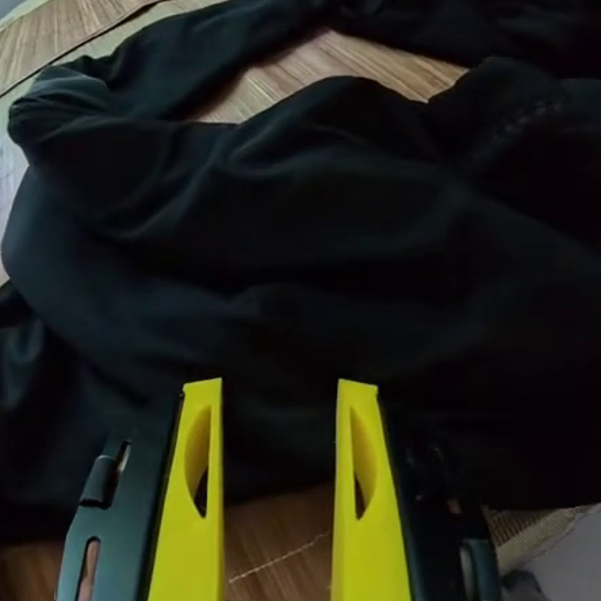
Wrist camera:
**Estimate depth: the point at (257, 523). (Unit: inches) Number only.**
7.6

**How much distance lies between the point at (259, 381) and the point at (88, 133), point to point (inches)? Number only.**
8.8

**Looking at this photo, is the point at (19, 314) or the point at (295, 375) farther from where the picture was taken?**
point at (19, 314)

